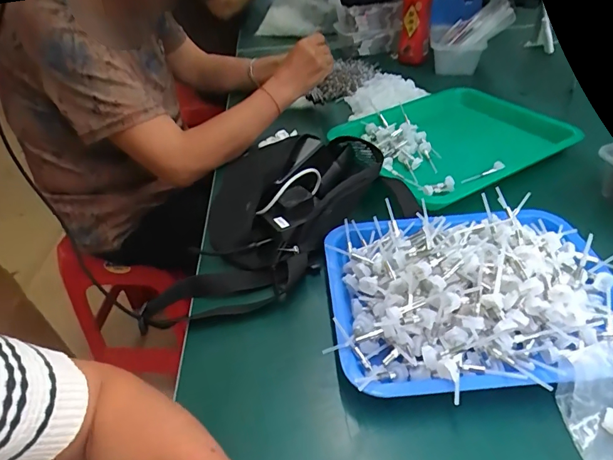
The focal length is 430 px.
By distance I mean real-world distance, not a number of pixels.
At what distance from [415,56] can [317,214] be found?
70.4cm

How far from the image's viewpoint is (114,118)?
2.134 ft

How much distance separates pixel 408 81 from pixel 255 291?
61.0 centimetres

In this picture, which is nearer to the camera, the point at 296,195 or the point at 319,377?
the point at 319,377

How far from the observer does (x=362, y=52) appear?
1121 millimetres

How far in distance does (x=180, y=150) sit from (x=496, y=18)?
2.383ft

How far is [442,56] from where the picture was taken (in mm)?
932

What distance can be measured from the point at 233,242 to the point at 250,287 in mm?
77

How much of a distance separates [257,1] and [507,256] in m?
1.293

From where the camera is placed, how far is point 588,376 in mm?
340

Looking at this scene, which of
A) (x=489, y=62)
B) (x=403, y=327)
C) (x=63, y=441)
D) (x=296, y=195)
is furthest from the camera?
(x=489, y=62)

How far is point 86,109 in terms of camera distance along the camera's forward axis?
66.1cm

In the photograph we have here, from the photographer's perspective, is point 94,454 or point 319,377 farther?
point 319,377

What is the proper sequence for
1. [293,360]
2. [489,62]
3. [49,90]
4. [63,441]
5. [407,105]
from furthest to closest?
[489,62]
[407,105]
[49,90]
[293,360]
[63,441]

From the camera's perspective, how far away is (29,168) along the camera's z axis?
2.659 feet

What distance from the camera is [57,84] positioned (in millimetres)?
649

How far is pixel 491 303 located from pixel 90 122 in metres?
0.634

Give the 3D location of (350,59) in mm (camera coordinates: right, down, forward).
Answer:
(109, -427, 1067)

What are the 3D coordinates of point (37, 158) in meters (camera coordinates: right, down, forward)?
(-0.488, -0.130, 0.773)

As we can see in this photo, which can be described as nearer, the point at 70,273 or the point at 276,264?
the point at 276,264

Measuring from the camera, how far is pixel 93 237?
33.45 inches

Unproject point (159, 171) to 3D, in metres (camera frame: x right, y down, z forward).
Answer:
(-0.254, -0.101, 0.734)

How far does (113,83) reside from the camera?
631 mm
